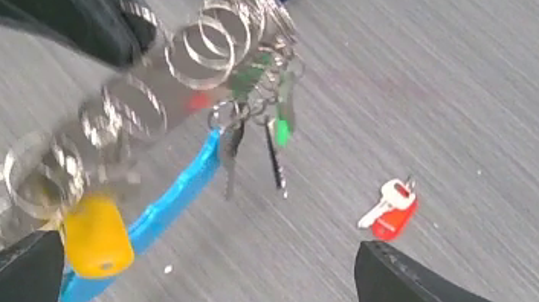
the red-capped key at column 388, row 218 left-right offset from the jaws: right: 5 in
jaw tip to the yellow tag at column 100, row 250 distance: 2 in
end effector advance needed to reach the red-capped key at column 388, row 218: 7 in
